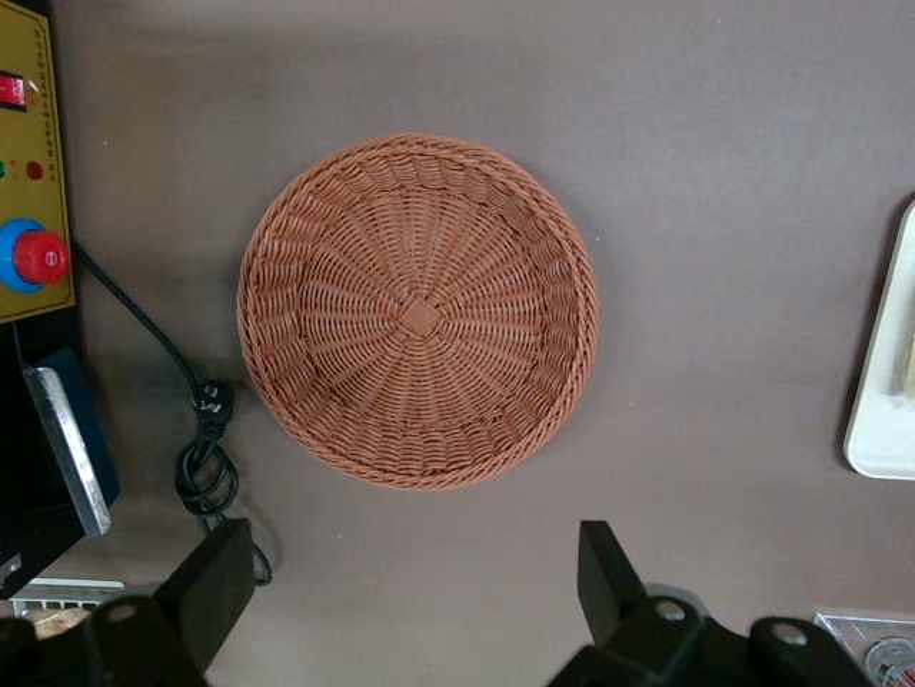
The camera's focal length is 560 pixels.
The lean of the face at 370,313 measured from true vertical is 88 deg.
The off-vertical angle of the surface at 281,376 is 33 deg.
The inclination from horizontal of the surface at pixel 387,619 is 0 deg.
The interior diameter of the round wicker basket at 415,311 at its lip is 0.277 m.
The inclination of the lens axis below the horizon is 76 deg.
